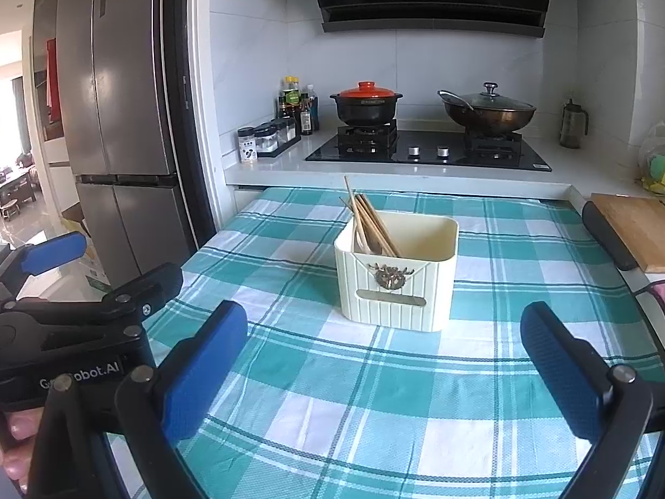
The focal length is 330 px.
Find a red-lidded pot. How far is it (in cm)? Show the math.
Pixel: (367, 103)
Opposite edges: (337, 105), (396, 103)
Size in the image = √((396 - 337)² + (105 - 103)²) = 59 px
Physical size ≈ 20.4 cm
Distance = focal length × physical size / size in the image = 330 × 20.4 / 59 = 114.1 cm
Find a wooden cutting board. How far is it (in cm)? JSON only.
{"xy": [653, 233], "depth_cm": 50.4}
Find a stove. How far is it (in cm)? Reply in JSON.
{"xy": [429, 152], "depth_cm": 104.8}
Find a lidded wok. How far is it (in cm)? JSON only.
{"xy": [488, 111], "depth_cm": 94.0}
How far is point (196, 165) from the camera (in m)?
0.89
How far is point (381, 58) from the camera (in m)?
1.30
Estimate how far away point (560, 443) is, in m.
0.26
